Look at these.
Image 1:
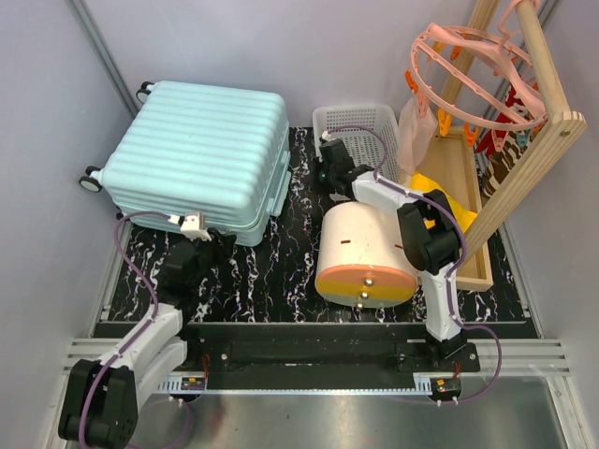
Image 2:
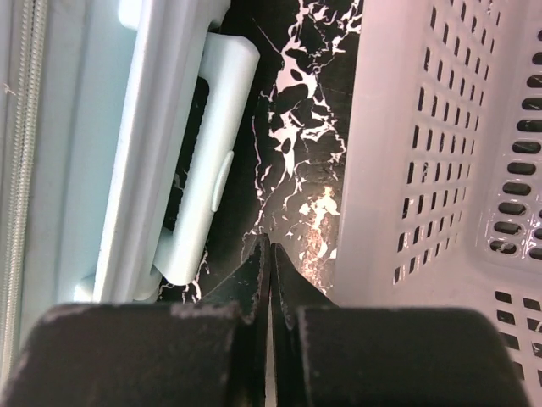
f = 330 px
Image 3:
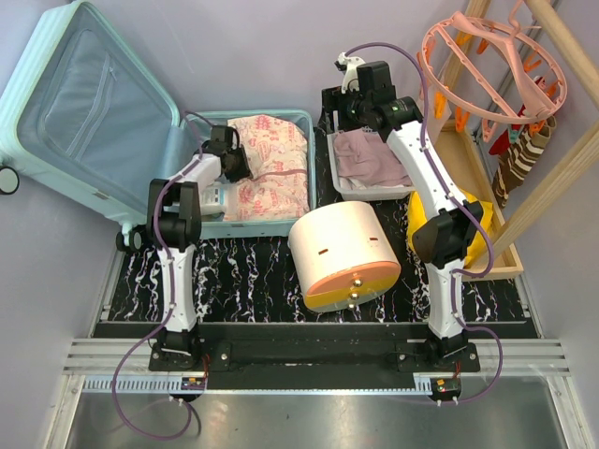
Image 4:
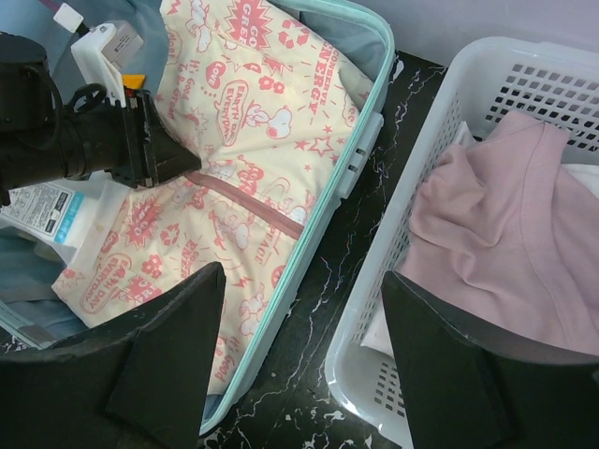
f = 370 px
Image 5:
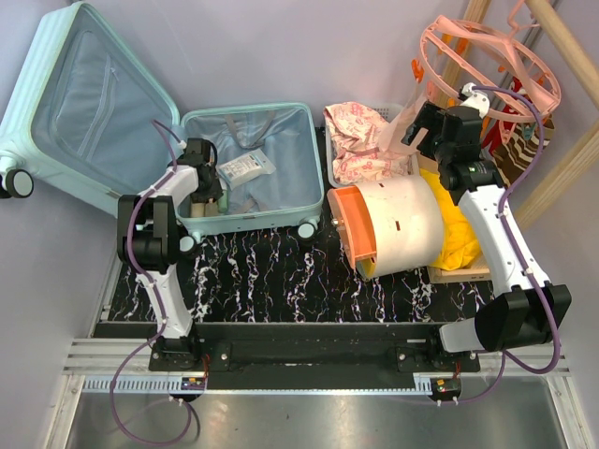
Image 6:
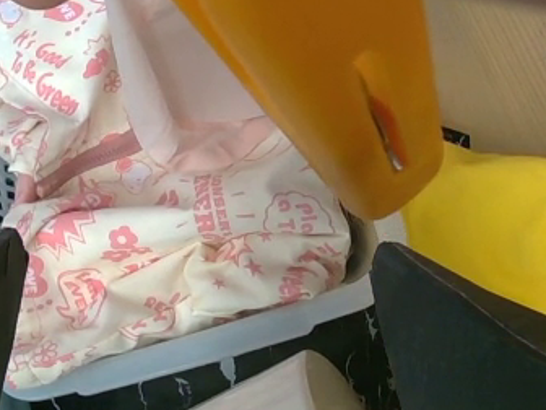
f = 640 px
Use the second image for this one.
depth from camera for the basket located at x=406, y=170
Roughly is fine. 10 cm
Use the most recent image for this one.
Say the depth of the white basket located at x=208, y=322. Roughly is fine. 36 cm
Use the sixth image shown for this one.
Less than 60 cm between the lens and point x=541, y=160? Yes
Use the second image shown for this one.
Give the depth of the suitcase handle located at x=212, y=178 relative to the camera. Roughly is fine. 21 cm
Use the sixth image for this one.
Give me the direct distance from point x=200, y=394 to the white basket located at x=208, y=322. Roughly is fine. 11 cm
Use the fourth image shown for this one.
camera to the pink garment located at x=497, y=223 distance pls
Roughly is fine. 34 cm
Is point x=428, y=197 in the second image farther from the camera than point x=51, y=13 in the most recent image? No
